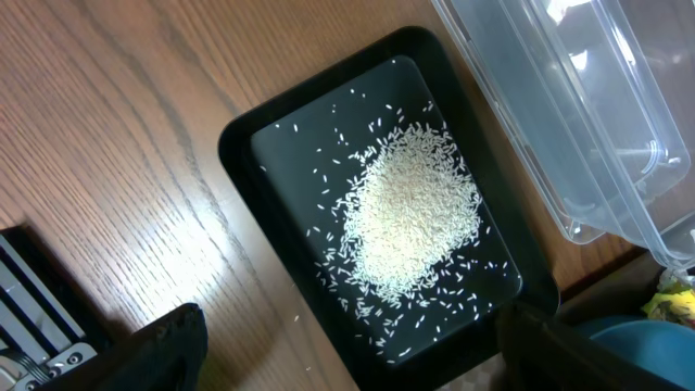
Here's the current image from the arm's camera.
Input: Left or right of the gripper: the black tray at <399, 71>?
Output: Right
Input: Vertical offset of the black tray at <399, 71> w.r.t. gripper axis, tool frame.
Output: Up: 1.4 inches
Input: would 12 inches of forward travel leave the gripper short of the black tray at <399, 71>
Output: No
